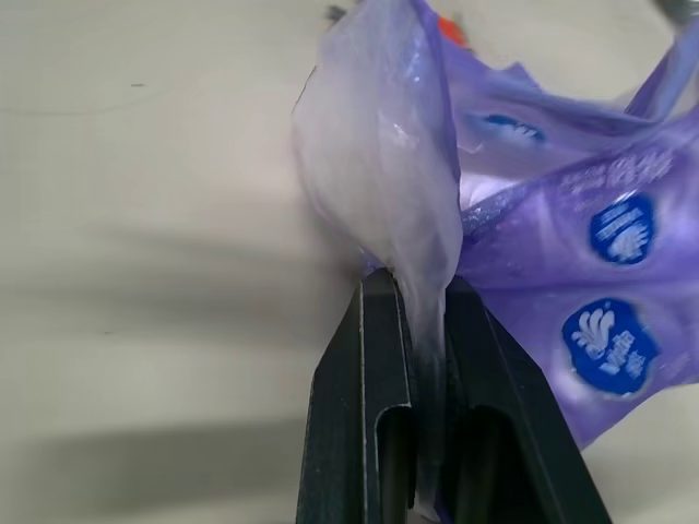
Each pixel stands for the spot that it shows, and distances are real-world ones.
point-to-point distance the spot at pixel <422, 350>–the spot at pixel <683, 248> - 0.085 meters
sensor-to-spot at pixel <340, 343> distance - 0.067 meters
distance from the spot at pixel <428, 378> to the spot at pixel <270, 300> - 0.049 meters
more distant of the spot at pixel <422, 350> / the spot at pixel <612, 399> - the spot at pixel <612, 399>
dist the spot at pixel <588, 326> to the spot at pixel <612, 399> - 0.017 meters
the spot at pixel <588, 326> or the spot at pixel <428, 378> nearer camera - the spot at pixel <428, 378>
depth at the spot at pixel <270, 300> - 0.105 meters
